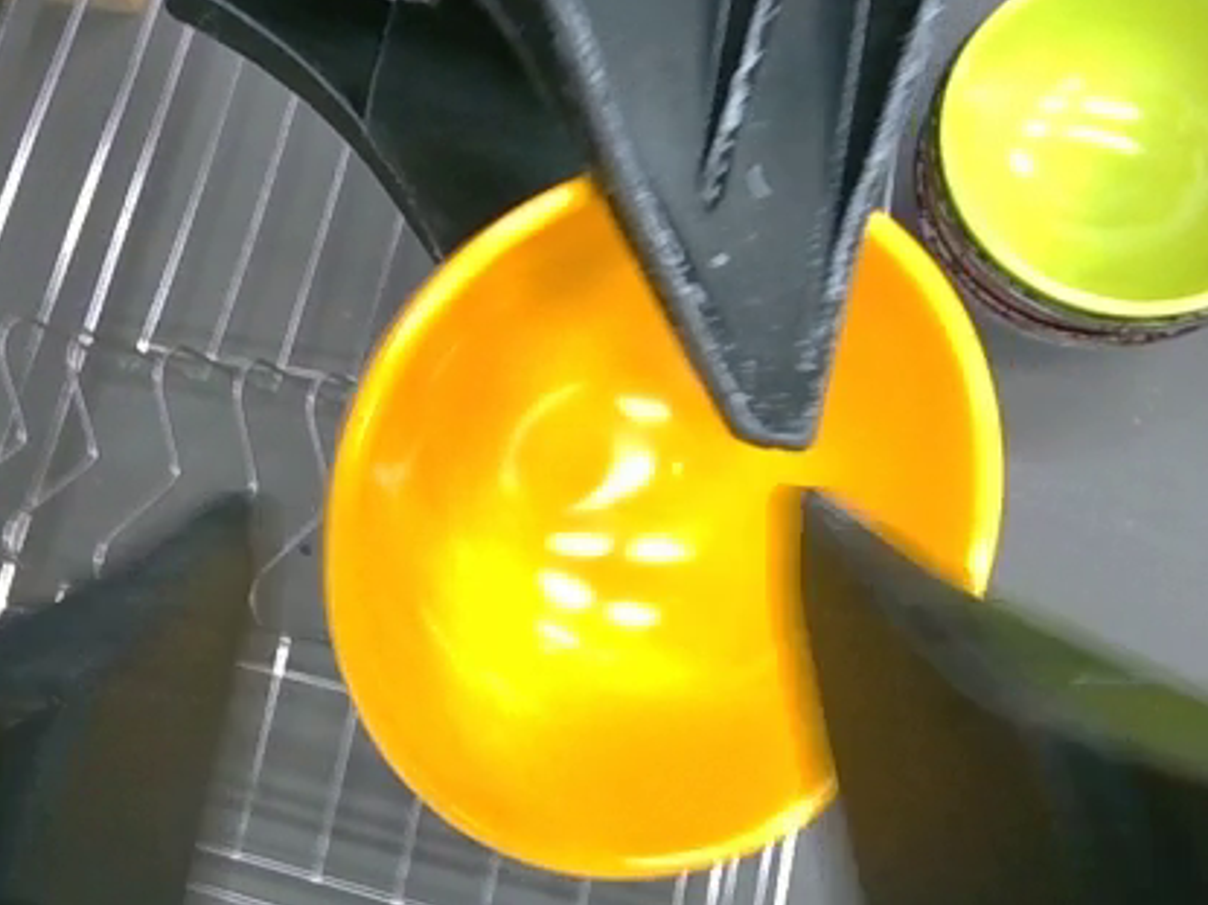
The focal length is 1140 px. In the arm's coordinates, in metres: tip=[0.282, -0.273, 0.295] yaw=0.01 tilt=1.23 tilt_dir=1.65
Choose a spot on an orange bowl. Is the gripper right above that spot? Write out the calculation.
Orange bowl: at (560, 557)
Going straight down, the gripper lands at: (589, 585)
Offset right in the picture: about -0.005 m
Offset up in the picture: about 0.005 m
Picture right, in the arm's axes = (cos(yaw), sin(yaw)) = (cos(0.01), sin(0.01)) = (1.000, 0.010)
Picture up, in the arm's axes = (-sin(yaw), cos(yaw)) = (-0.010, 1.000)
Move = offset right * picture right + offset up * picture up = -0.005 * (1.000, 0.010) + 0.005 * (-0.010, 1.000) = (-0.005, 0.005) m
New position = tip + move = (0.282, -0.273) + (-0.005, 0.005) = (0.277, -0.268) m
Distance to move = sqrt((-0.005)^2 + 0.005^2) = 0.007 m
Lined up (within 0.02 m)? 0.007 < 0.02, so yes
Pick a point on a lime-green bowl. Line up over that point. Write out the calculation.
Lime-green bowl: at (1142, 114)
Going straight down, the gripper lands at: (589, 585)
Offset right in the picture: about 0.163 m
Offset up in the picture: about 0.173 m
Picture right, in the arm's axes = (cos(yaw), sin(yaw)) = (cos(0.01), sin(0.01)) = (1.000, 0.010)
Picture up, in the arm's axes = (-sin(yaw), cos(yaw)) = (-0.010, 1.000)
Move = offset right * picture right + offset up * picture up = 0.163 * (1.000, 0.010) + 0.173 * (-0.010, 1.000) = (0.161, 0.175) m
New position = tip + move = (0.282, -0.273) + (0.161, 0.175) = (0.443, -0.098) m
Distance to move = sqrt(0.161^2 + 0.175^2) = 0.238 m
Lined up already (within 0.02 m)? 0.238 >= 0.02, so no
